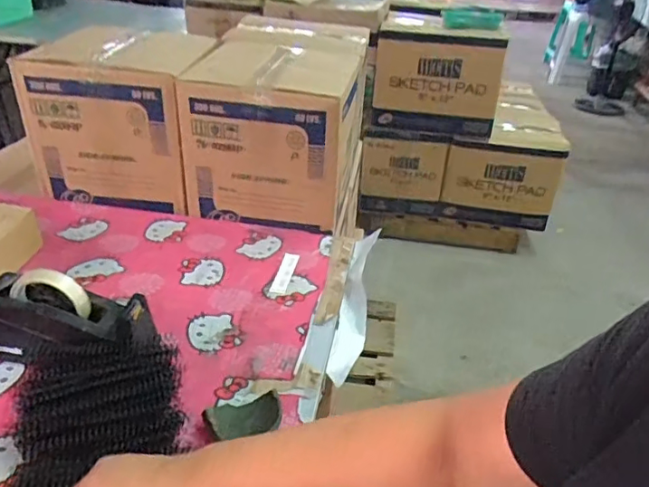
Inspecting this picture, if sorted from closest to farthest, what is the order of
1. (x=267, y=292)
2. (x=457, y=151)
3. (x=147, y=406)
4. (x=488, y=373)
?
(x=147, y=406), (x=267, y=292), (x=488, y=373), (x=457, y=151)

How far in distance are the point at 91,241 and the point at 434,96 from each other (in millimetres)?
1409

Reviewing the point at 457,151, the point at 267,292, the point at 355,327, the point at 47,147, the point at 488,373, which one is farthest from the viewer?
the point at 457,151

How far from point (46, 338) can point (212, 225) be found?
1.321 ft

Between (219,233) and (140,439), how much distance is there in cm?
46.4

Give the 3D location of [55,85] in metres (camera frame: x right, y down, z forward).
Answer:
(-0.446, -0.260, 0.960)

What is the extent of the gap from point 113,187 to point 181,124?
0.653 ft

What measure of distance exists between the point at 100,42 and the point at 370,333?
106.0 centimetres

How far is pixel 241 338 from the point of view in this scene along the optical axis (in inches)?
30.54

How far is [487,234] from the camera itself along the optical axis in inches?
92.86

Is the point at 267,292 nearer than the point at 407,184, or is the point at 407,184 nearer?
the point at 267,292

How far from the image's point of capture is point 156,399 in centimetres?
63.1

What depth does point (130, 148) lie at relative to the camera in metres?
1.005

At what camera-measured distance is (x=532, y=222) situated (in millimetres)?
2317

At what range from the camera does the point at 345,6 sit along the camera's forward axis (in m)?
2.110

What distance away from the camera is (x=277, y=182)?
0.997 m

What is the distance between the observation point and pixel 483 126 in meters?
2.096

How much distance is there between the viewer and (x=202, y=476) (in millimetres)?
438

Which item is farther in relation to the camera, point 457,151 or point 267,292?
point 457,151

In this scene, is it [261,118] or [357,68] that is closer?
[261,118]

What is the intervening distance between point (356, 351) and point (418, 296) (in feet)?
3.097

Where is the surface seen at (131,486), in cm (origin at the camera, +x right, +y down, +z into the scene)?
(-15.6, 19.7, 44.1)

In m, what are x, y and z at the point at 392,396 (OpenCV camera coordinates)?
(0.192, 0.435, 1.530)
